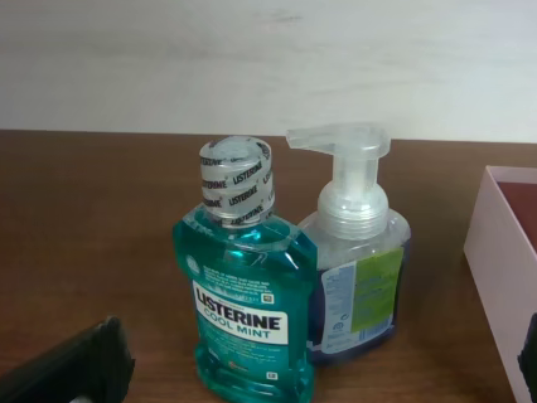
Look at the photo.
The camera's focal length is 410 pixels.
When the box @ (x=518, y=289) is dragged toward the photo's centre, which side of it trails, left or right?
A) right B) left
A
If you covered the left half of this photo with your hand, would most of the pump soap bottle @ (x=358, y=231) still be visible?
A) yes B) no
A
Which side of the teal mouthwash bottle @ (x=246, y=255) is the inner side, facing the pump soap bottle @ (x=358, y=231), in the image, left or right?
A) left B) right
B
